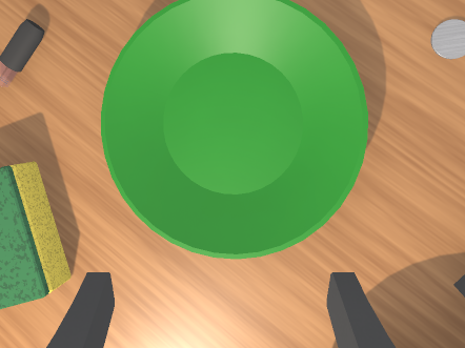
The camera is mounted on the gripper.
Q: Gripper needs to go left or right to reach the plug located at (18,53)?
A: left
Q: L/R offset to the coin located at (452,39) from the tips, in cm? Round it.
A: right by 13 cm
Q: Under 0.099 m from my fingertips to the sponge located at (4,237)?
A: nope
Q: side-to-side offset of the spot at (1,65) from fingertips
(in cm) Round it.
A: left by 15 cm
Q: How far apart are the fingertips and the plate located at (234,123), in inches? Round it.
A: 5 in
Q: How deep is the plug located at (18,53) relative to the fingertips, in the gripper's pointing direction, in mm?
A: 175 mm
